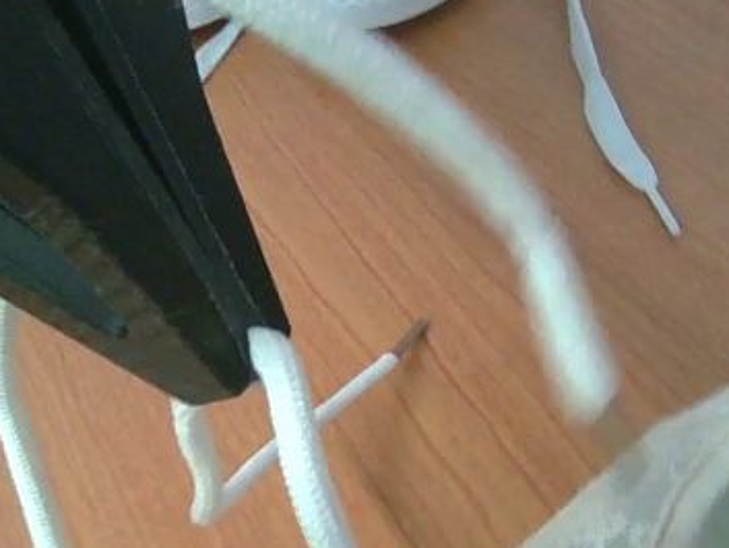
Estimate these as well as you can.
the spot at (x=236, y=371) camera depth ... 9.6 centimeters
the spot at (x=48, y=3) camera depth ... 7.8 centimeters
the spot at (x=294, y=85) camera depth ... 32.8 centimeters
